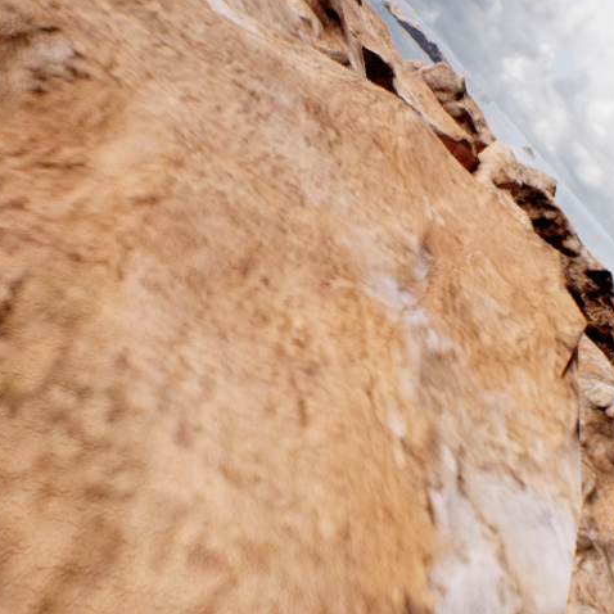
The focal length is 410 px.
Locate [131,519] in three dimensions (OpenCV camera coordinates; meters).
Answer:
(-0.93, 1.13, 2.25)

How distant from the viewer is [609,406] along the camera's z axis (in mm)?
20489

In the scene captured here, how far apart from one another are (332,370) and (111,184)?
116 inches

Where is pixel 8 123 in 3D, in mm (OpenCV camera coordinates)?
(-2958, -1825, 4135)

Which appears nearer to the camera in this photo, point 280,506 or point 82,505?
point 82,505

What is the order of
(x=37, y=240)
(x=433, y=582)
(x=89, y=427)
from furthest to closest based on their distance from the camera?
(x=433, y=582)
(x=37, y=240)
(x=89, y=427)

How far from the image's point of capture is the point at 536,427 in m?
6.34

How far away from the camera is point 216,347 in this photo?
3.70 metres

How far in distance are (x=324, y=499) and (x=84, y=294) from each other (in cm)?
239

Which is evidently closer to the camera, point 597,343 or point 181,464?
point 181,464

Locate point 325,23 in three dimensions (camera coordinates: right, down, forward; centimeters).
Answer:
(86, -1278, 1816)

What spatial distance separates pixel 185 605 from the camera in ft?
6.76

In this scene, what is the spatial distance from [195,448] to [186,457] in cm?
10

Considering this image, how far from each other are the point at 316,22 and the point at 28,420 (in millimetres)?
19051

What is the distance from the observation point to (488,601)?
3.91m

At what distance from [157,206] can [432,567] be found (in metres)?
4.35

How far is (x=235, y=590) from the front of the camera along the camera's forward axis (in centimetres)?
219

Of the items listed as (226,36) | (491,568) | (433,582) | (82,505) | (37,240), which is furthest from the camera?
(226,36)

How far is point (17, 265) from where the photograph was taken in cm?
310

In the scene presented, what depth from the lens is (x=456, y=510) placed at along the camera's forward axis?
4462 mm

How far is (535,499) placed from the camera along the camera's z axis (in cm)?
534

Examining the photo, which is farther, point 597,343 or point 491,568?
point 597,343

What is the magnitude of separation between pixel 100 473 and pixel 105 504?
178mm
